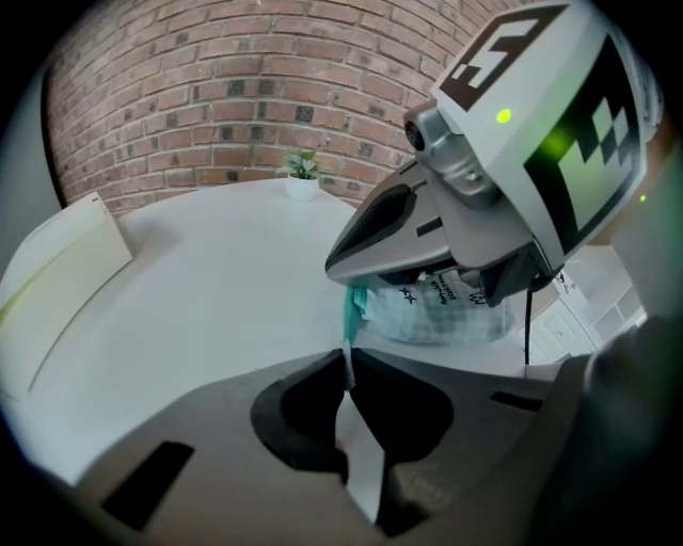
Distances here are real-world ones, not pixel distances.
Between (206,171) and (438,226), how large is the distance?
0.568m

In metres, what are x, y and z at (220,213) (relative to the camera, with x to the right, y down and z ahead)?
(-0.184, -0.086, 0.201)

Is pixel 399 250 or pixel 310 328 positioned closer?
pixel 399 250

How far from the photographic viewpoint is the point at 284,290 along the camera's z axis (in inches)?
5.45

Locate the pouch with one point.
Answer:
[448, 318]

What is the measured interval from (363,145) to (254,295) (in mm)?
457

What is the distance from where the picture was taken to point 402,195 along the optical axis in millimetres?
95

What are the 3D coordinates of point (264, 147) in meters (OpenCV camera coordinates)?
(-0.204, -0.321, 0.333)

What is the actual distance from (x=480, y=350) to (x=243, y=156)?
600 millimetres

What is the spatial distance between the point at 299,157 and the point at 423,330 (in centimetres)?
30.2

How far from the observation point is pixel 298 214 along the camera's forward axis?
0.798 feet

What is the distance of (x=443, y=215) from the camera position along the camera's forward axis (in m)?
0.062

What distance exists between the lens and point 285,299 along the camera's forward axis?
13.3 centimetres

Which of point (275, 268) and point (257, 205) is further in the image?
point (257, 205)

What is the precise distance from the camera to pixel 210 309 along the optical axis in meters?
0.106

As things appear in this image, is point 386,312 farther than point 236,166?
No

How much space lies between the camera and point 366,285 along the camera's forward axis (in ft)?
0.390

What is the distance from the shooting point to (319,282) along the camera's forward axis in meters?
0.155
